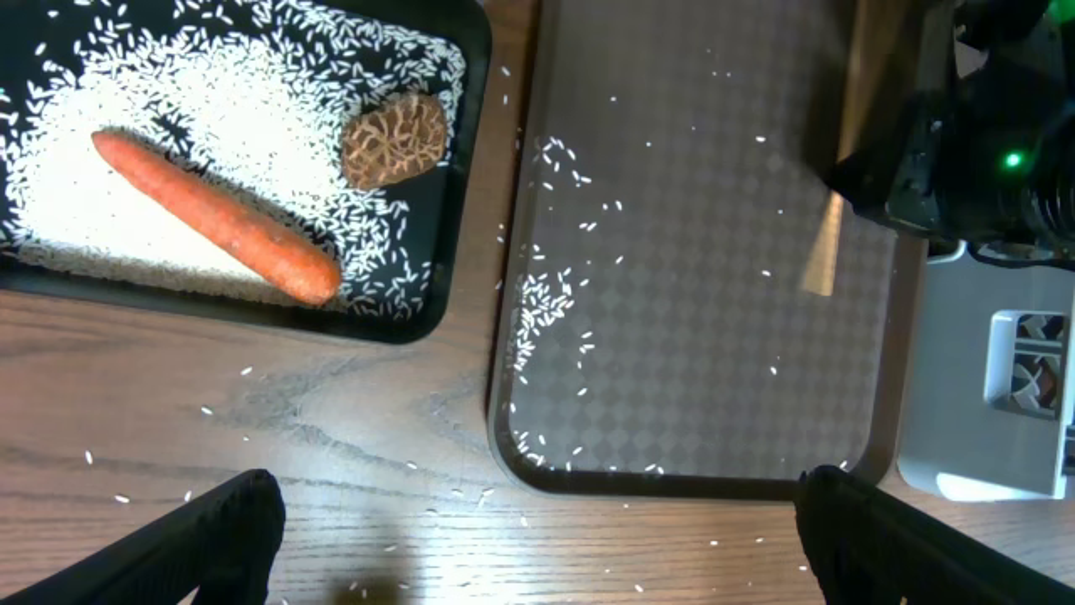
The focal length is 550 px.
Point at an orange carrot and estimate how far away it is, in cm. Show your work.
Pixel: (262, 244)
Opposite edges: (96, 133), (335, 292)
Apparent size = √((335 − 96)² + (292 − 133)²) = 287 px
Physical size ≈ 14.2 cm
Depth = focal length × physical size / apparent size = 550 × 14.2 / 287 = 27.2 cm
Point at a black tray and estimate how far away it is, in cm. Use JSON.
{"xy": [442, 209], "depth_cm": 31.9}
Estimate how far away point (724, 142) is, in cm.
36.1
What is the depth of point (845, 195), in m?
0.36
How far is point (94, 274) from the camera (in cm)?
27.8
